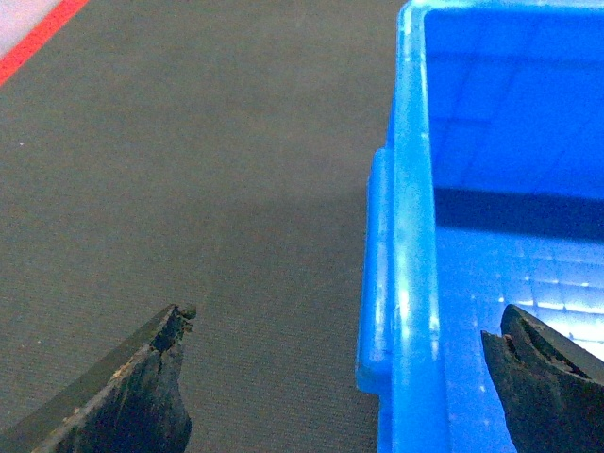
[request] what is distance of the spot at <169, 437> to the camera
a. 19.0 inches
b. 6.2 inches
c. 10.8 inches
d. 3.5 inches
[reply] d.
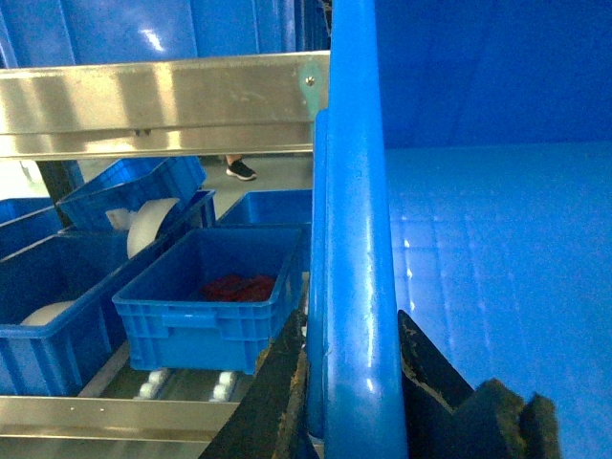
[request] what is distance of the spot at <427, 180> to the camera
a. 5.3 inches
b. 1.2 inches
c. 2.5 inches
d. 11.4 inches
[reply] d.
